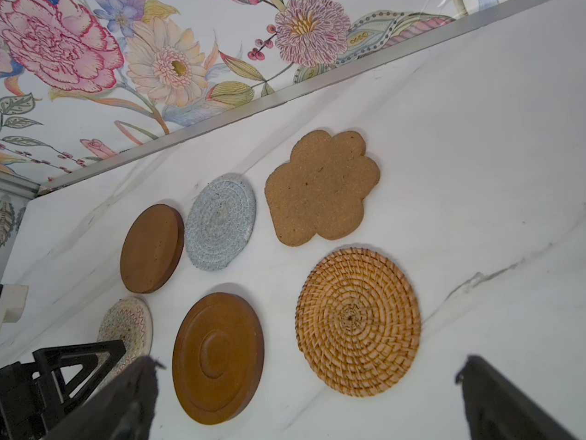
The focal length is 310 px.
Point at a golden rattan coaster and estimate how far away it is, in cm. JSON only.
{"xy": [358, 319], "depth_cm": 25.2}
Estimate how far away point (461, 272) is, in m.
0.235
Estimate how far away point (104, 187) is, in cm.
52.5
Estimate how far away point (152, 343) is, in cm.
35.6
